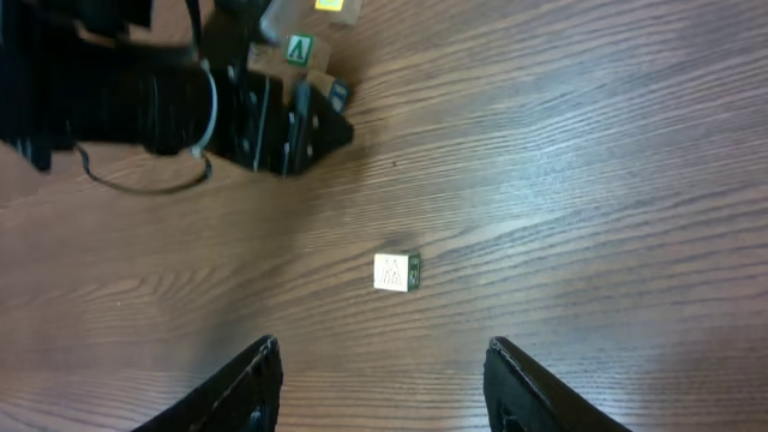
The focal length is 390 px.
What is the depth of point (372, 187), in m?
0.366
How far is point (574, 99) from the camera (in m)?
0.294
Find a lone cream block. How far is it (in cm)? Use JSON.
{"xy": [396, 271], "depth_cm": 32.3}
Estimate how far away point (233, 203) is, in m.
0.441
